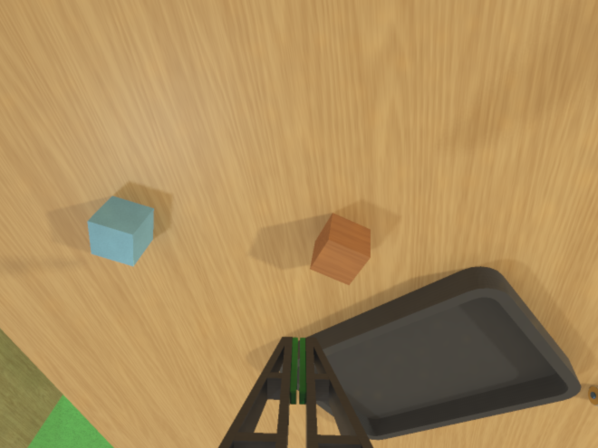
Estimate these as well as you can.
Prompt: Need depth of the tray near x=445, y=357 from the camera.
[A] 539 mm [B] 293 mm [C] 159 mm [D] 992 mm
Response: B

Prompt: how far away is the tray near x=445, y=357 from the spot at pixel x=58, y=185
[A] 303 mm [B] 503 mm
Response: A

Prompt: Range to the cube near x=341, y=249?
[A] 137 mm [B] 526 mm [C] 336 mm [D] 214 mm
Response: D

Prompt: In this picture, how far from the camera is the spot at pixel x=443, y=66?
[A] 42 mm [B] 356 mm [C] 86 mm [D] 175 mm
Response: D

Prompt: I'd like the distance from the camera to the spot at pixel x=243, y=214.
[A] 104 mm [B] 159 mm [C] 372 mm [D] 243 mm
Response: D

Prompt: Compute the depth of the spot at pixel x=58, y=185 in camera coordinates.
[A] 62 mm [B] 31 mm [C] 126 mm [D] 253 mm
Response: D

Prompt: How far back from the lens is the spot at pixel x=259, y=81?
[A] 191 mm [B] 281 mm [C] 130 mm [D] 89 mm
Response: A

